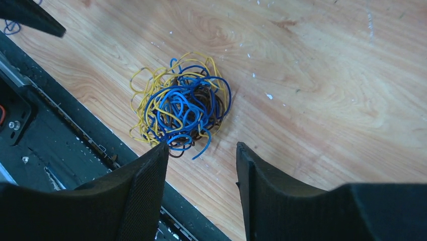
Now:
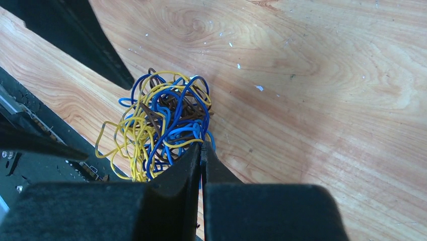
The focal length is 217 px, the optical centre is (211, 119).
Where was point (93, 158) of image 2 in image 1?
[102, 138]
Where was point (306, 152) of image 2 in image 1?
[301, 153]
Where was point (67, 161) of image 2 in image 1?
[77, 138]
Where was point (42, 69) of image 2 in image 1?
[56, 46]
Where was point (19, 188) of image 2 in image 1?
[25, 158]
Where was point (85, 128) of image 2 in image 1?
[99, 109]
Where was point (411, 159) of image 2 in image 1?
[377, 166]
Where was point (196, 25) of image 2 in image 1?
[219, 32]
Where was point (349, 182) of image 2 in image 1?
[330, 179]
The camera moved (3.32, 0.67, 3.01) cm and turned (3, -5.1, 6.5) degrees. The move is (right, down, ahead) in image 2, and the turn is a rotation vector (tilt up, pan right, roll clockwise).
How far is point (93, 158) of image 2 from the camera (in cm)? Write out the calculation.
Same point in image 1: (102, 138)
Lens distortion: small
Without the rotation = (102, 138) rotated by (-3, 5.1, -6.5) degrees = (128, 159)
Shift in x = 128 - 93 = 35 px
Pixels from centre = 128 - 211 = -83 px
Depth = (focal length × move right - pixels from centre × move ahead) / shift = (217 × 3.32 - (-83) × 3.01) / 35 = (720.44 - (-249.83)) / 35 = 970.27 / 35 = 27.7 cm
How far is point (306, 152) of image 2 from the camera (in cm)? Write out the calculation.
Same point in image 1: (301, 153)
Lens distortion: small
Without the rotation = (301, 153) rotated by (-3, 5.1, -6.5) degrees = (330, 154)
Shift in x = 330 - 306 = 24 px
Pixels from centre = 330 - 211 = 119 px
Depth = (focal length × move right - pixels from centre × move ahead) / shift = (217 × 3.32 - 119 × 3.01) / 24 = (720.44 - 358.19) / 24 = 362.25 / 24 = 15.1 cm
